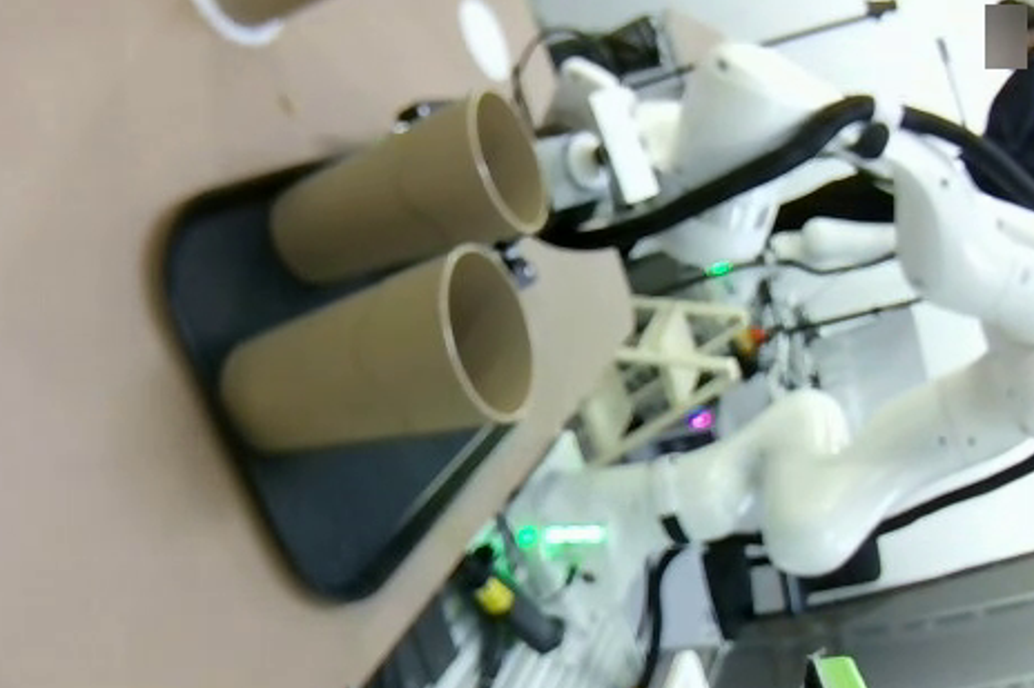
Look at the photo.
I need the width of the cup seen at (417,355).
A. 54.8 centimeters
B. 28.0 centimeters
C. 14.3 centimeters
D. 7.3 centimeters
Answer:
D
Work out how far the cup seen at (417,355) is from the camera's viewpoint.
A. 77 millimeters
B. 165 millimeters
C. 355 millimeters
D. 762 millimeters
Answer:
C
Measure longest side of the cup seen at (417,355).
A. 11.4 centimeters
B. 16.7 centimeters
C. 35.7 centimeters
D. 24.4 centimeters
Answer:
B
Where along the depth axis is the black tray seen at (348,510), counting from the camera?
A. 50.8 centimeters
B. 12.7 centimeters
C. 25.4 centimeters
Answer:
A
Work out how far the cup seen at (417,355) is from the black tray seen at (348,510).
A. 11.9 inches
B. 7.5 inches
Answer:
B
